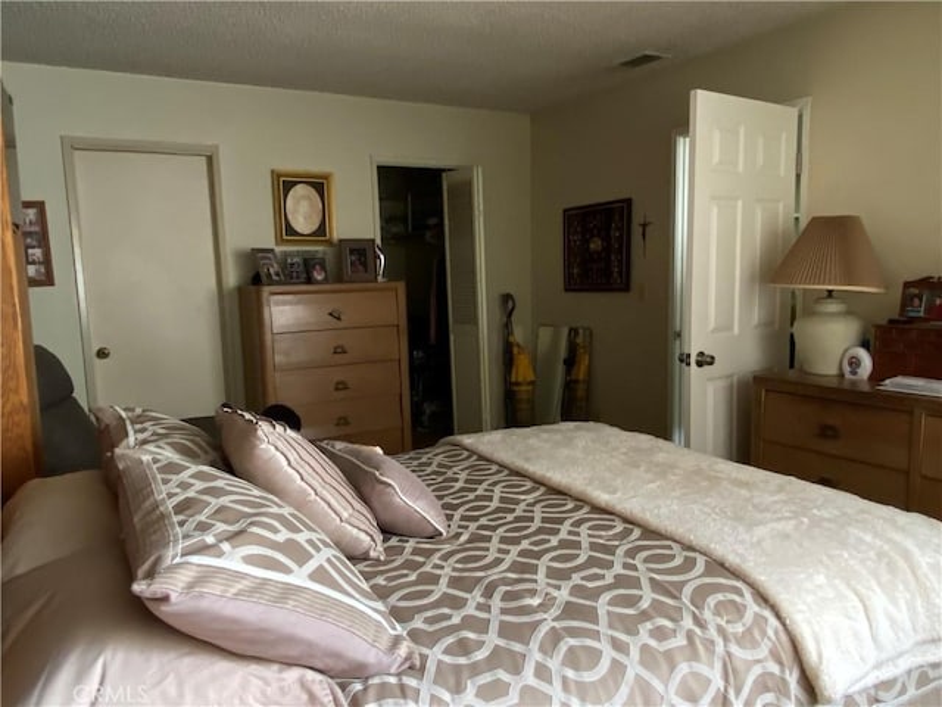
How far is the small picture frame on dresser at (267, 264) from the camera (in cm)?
382.2
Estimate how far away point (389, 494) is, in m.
1.503
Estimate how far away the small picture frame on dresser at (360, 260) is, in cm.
405.5
